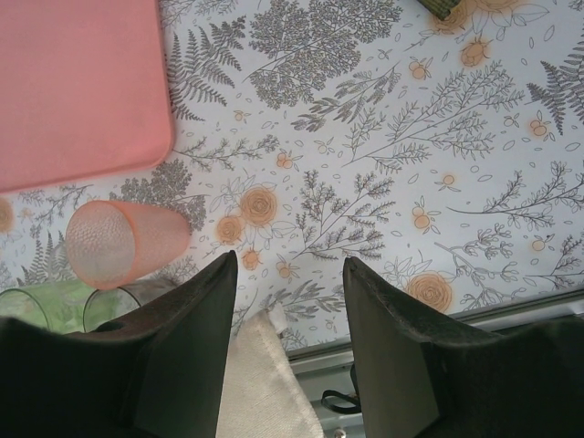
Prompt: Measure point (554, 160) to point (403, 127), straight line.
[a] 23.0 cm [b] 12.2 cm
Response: [b] 12.2 cm

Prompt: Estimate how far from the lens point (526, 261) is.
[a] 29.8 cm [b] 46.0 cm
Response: [a] 29.8 cm

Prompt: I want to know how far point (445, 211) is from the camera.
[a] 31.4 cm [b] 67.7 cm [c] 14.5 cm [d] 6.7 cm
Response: [a] 31.4 cm

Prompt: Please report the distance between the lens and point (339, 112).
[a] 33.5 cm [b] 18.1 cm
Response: [a] 33.5 cm

